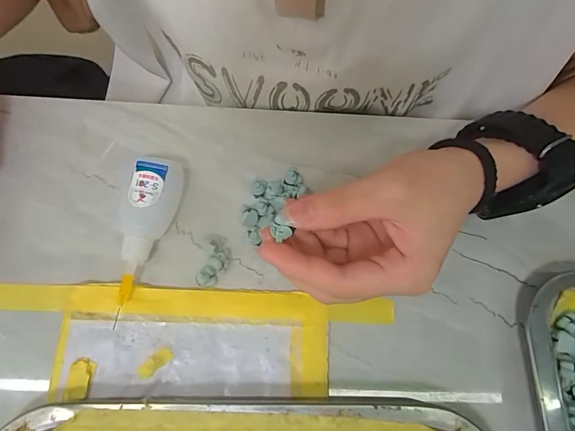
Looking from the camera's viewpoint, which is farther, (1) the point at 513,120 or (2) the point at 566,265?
(2) the point at 566,265

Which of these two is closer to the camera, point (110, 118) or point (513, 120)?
point (513, 120)

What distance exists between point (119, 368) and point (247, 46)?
0.679 ft

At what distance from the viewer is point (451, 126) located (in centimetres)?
28.7

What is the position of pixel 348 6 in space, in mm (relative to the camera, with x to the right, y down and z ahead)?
(32, -111, 205)

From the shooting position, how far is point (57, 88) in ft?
2.224

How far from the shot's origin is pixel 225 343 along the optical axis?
227 millimetres

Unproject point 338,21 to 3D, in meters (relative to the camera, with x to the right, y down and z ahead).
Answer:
(0.028, -0.107, 0.213)

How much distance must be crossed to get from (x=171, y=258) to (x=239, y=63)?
13.5cm

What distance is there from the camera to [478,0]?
205 mm

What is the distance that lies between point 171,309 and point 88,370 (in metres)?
0.054

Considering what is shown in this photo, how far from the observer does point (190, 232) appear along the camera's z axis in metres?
0.251

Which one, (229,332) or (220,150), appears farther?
(220,150)

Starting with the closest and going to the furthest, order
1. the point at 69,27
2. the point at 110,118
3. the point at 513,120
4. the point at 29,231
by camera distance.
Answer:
the point at 513,120, the point at 29,231, the point at 110,118, the point at 69,27

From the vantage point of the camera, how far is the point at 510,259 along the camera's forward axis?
0.842ft

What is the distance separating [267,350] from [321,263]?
0.253 feet

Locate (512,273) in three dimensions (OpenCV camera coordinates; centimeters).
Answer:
(14.7, 3.8, 25.3)

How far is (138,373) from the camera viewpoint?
0.215m

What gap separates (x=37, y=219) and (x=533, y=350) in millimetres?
309

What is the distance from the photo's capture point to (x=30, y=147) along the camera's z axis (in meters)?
0.267

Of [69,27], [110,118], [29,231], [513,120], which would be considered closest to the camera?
[513,120]

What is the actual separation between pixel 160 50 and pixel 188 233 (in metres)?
0.209

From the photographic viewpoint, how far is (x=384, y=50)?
22.6 centimetres
